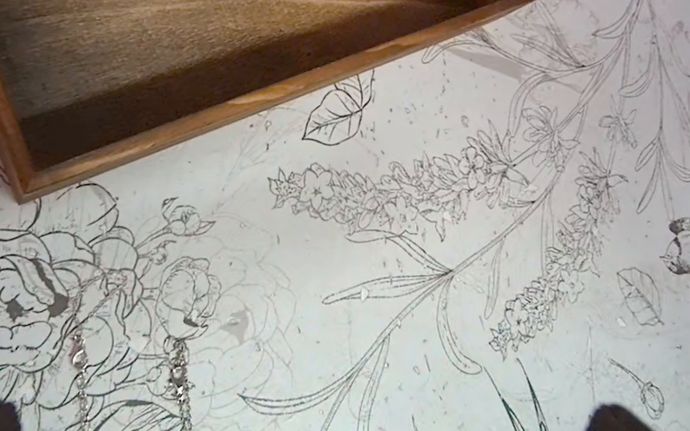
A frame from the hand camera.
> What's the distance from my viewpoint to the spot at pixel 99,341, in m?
Somewhere near 0.243 m.
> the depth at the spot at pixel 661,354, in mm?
The depth is 425 mm.
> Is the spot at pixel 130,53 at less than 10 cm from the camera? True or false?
False
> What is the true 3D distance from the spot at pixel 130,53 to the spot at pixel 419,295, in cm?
That's roughly 18.9 cm.
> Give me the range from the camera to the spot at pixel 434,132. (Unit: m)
It's about 0.346 m away.
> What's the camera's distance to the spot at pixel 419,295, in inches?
12.9 in.
